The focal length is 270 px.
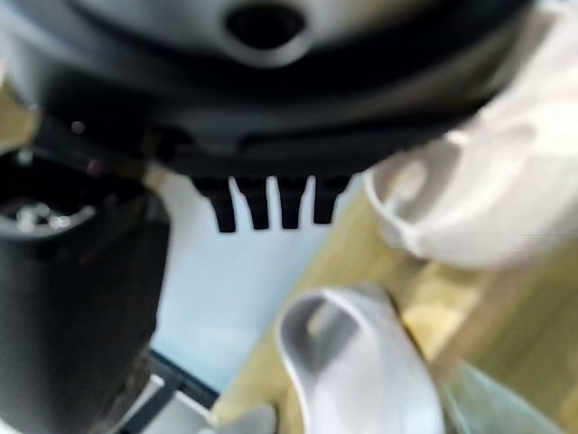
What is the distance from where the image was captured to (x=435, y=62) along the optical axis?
0.147 feet

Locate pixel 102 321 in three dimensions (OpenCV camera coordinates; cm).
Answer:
(-4.8, 2.5, 7.2)

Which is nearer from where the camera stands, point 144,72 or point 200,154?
point 144,72

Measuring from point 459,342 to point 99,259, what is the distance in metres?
0.178

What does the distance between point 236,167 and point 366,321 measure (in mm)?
131

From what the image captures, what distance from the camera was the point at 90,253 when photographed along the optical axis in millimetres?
62

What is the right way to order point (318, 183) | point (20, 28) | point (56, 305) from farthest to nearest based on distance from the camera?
point (318, 183), point (56, 305), point (20, 28)

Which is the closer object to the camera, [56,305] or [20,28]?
[20,28]

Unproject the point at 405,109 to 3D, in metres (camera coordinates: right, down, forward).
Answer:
(0.023, -0.022, 0.052)

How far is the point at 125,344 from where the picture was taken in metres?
0.083

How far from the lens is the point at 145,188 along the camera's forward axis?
0.073 metres

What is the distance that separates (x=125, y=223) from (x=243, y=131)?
3.8 centimetres

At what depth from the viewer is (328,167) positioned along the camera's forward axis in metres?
0.071

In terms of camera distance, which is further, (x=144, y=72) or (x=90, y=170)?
(x=90, y=170)

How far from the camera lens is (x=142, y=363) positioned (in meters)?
0.100

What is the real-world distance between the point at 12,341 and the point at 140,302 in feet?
0.093

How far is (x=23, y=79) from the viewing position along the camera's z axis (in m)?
0.048

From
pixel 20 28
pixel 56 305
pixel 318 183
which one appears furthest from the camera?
pixel 318 183

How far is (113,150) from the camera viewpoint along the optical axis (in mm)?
67

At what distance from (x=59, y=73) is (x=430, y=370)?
0.186 meters

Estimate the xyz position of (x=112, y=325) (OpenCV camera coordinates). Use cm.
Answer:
(-4.8, 2.8, 7.5)

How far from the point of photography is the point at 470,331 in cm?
15.5

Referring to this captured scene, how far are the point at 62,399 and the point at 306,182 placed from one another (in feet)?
0.328
